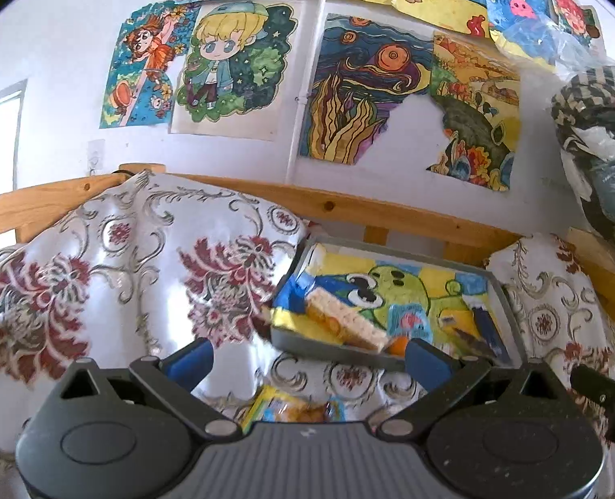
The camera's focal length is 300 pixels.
- Taking the spot @ <291, 408> as the reference, how far behind it is the light blue packet @ <408, 323> in depth (cm)?
= 11.7
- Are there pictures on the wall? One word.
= Yes
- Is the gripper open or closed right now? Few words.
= open, jaws apart
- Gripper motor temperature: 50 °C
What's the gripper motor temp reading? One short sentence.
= The gripper motor is at 50 °C.
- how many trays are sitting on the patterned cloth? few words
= just one
